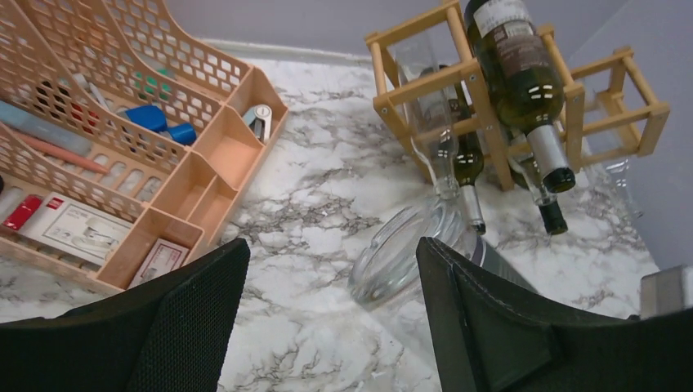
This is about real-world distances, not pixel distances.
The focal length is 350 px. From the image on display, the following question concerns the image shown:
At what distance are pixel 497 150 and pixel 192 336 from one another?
505mm

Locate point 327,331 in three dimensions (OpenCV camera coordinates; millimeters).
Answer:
(-28, 164, 439)

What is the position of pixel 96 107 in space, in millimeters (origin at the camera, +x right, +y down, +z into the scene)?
(-281, -103, 389)

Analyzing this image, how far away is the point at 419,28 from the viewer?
455 mm

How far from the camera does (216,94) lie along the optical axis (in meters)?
0.55

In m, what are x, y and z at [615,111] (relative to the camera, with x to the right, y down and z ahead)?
(0.443, -0.148, 0.583)

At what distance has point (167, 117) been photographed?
49.8cm

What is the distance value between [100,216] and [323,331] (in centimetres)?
28.6

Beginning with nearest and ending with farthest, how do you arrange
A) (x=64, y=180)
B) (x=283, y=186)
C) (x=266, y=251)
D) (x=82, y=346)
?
(x=82, y=346) → (x=64, y=180) → (x=266, y=251) → (x=283, y=186)

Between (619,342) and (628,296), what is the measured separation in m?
0.75

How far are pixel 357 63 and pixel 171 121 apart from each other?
1.181ft

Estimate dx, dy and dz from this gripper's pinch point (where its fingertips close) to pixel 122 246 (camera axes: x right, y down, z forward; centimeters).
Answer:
(-21.1, 2.6, 18.9)

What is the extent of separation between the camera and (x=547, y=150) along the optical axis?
0.37 m

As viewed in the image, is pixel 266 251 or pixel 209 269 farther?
pixel 266 251

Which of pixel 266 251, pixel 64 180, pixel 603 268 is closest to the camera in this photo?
pixel 64 180

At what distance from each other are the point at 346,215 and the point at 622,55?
1.556 ft

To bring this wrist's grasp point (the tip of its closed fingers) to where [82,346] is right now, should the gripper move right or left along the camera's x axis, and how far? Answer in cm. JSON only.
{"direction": "left", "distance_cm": 3.4}

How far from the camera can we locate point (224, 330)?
0.390ft

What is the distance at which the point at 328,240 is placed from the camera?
1.631 feet

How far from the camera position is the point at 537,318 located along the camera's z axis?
0.217 feet

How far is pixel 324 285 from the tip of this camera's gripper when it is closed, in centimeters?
33.1

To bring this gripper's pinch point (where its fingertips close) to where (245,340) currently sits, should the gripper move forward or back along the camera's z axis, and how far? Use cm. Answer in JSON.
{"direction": "forward", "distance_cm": 25.9}

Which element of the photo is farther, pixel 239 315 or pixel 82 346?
pixel 239 315

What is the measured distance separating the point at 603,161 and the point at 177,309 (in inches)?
26.41

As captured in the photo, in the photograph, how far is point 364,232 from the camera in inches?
20.45

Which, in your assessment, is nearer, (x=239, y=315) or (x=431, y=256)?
(x=431, y=256)

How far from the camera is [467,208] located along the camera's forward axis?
48.5 cm
